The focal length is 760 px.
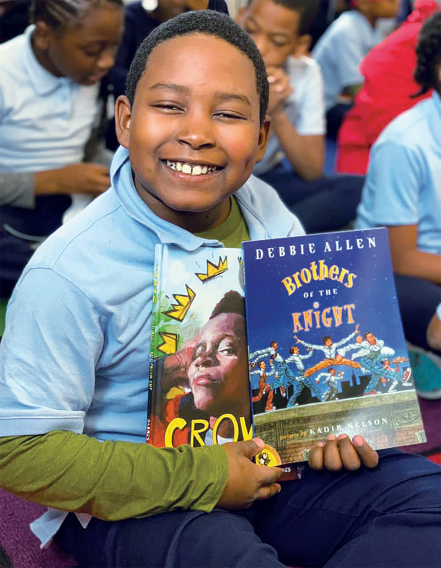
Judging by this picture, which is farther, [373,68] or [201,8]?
[373,68]

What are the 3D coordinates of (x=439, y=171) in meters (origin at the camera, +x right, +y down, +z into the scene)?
(0.41, -0.21, 1.42)

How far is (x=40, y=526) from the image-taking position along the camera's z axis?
2.93ft

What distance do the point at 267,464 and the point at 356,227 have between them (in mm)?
916

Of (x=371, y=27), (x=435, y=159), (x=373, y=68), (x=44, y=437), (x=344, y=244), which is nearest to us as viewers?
(x=44, y=437)

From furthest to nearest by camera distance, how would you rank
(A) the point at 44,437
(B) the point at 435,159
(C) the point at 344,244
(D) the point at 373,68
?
(D) the point at 373,68 > (B) the point at 435,159 > (C) the point at 344,244 > (A) the point at 44,437

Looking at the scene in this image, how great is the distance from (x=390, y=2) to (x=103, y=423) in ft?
8.82

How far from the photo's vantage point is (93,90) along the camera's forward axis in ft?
5.14

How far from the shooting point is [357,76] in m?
2.94

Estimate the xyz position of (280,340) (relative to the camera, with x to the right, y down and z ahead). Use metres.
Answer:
(0.07, 0.06, 0.86)

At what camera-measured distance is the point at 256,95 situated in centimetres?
82

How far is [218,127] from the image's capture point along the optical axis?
0.79 m

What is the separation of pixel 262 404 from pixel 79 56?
898 mm

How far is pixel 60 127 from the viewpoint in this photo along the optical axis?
1541 mm

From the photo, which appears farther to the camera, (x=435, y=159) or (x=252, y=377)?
(x=435, y=159)

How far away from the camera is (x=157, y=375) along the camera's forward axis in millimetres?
794

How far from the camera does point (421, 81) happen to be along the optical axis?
155 centimetres

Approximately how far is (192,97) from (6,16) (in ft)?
3.59

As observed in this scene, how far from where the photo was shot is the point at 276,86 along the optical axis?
1735 mm

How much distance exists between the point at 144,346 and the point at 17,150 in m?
0.84

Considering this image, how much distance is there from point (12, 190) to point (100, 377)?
735 millimetres

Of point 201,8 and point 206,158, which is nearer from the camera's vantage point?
point 206,158

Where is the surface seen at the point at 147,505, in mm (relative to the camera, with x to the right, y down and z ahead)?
(-74, 225, 777)
